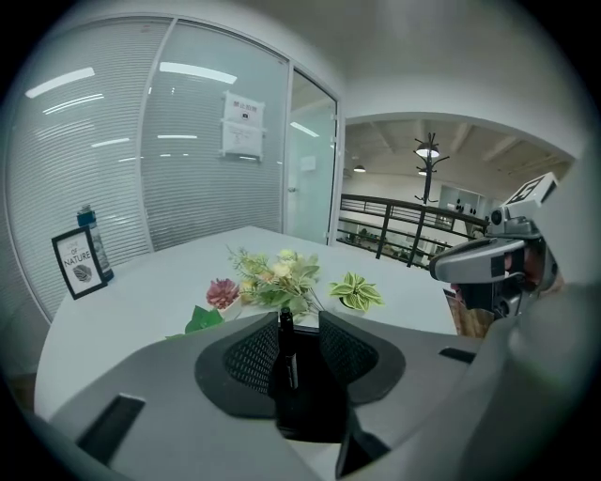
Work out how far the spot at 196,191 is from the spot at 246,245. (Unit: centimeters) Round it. 59 cm
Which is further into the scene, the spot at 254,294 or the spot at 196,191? the spot at 196,191
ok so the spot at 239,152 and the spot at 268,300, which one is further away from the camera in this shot the spot at 239,152
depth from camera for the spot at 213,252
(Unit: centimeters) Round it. 51 cm
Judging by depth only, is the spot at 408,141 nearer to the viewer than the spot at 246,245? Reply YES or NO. NO
